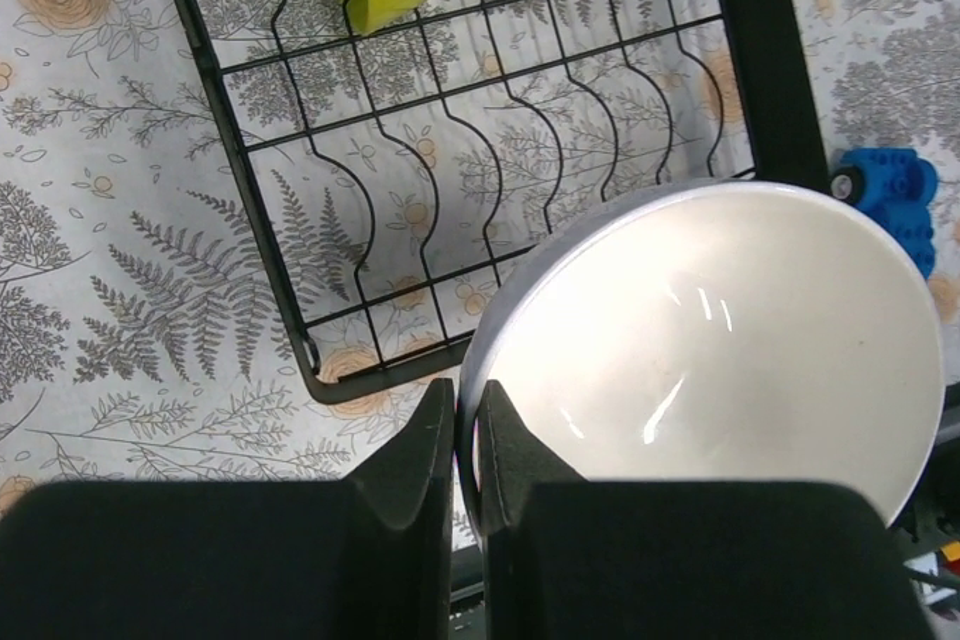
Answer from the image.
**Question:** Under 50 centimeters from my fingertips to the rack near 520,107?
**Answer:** Yes

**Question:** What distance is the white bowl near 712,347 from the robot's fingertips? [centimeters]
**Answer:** Approximately 7.9 centimeters

